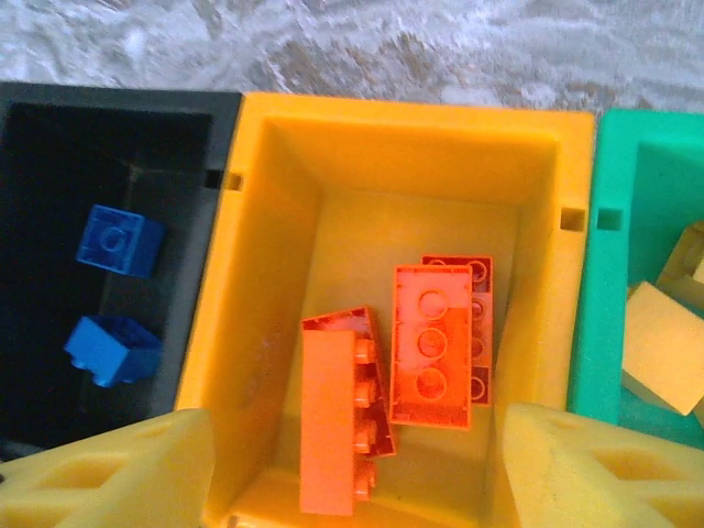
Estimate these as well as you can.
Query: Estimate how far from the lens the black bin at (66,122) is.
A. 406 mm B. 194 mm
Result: B.
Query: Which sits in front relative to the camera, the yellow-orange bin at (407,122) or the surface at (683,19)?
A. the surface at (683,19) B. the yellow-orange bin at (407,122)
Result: B.
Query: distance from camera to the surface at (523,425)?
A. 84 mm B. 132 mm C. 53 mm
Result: A.
